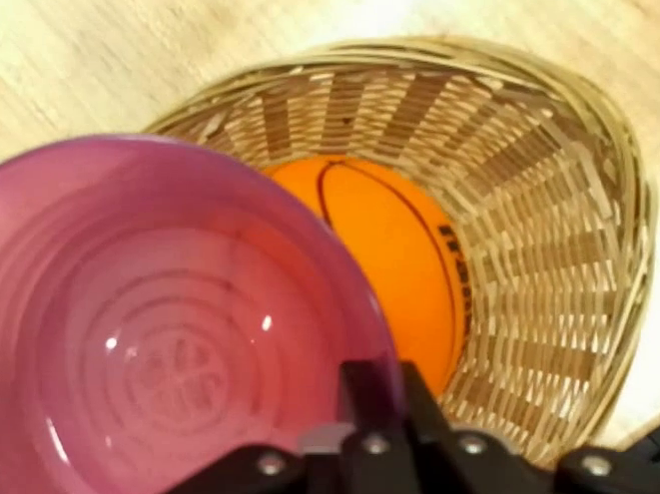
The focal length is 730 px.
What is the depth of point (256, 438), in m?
0.196
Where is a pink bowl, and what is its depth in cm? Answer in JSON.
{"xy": [132, 308], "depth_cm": 18.7}
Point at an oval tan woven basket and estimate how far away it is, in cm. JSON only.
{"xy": [464, 114], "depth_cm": 21.3}
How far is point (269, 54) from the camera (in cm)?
26.7
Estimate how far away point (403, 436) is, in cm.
13.2
